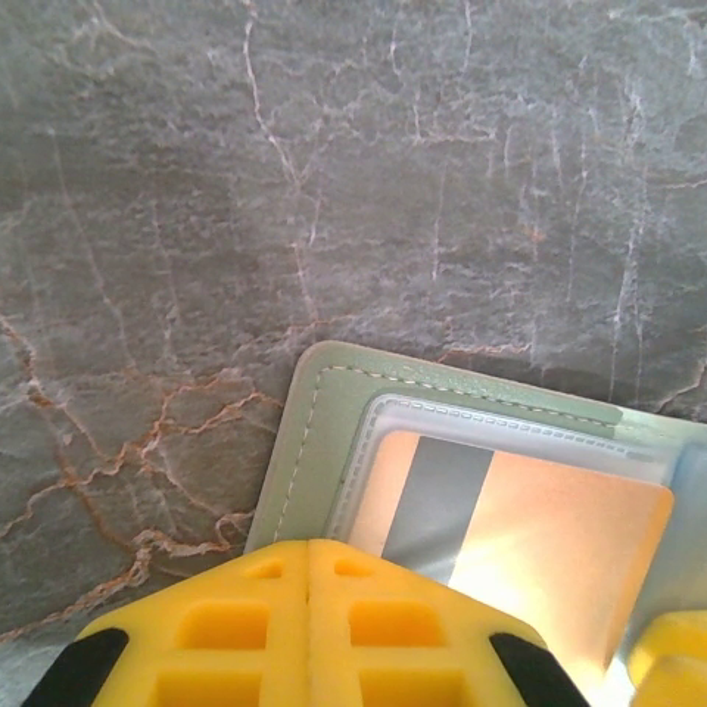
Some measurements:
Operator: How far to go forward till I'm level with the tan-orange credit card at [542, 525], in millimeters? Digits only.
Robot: 10
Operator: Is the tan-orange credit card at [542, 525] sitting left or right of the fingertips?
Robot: right
